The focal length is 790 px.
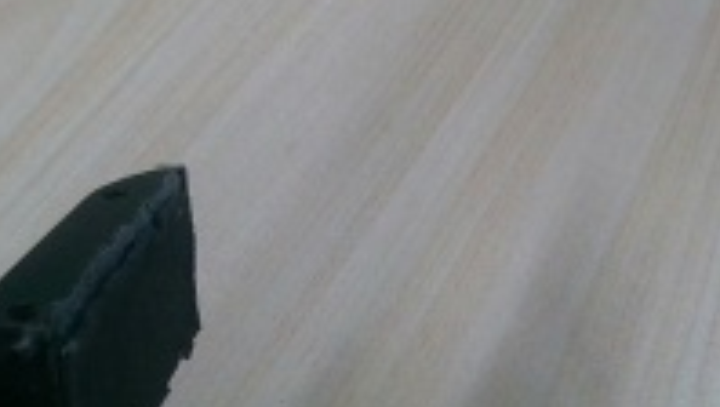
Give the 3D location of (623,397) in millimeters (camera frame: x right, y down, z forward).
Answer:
(46, 34, 137)

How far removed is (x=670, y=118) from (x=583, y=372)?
6.4 centimetres

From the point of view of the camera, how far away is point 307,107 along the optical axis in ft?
0.544

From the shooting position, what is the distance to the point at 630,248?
0.499 ft

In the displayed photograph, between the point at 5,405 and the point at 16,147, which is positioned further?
the point at 16,147

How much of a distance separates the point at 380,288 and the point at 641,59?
0.084 meters

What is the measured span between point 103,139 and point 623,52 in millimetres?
115

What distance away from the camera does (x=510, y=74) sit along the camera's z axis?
17.3 centimetres

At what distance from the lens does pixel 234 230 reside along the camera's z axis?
15.1 centimetres

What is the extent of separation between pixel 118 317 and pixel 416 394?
0.228ft

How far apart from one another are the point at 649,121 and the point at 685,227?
2.6 cm

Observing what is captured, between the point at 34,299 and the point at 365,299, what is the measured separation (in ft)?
0.259

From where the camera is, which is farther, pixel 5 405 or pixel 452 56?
pixel 452 56

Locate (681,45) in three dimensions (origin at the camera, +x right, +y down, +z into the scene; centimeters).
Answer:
(7.6, -3.7, 17.9)

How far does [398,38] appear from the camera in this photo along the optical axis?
177mm

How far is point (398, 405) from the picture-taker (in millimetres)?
136

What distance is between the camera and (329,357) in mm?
139

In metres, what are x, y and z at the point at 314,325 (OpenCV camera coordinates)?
(-0.008, 0.022, 0.142)

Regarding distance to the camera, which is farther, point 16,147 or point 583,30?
point 583,30

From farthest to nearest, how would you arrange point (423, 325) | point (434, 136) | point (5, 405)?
point (434, 136)
point (423, 325)
point (5, 405)

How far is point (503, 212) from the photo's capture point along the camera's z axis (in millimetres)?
155

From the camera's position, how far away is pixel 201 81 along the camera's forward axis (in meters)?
0.168

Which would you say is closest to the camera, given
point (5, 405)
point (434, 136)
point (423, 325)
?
point (5, 405)
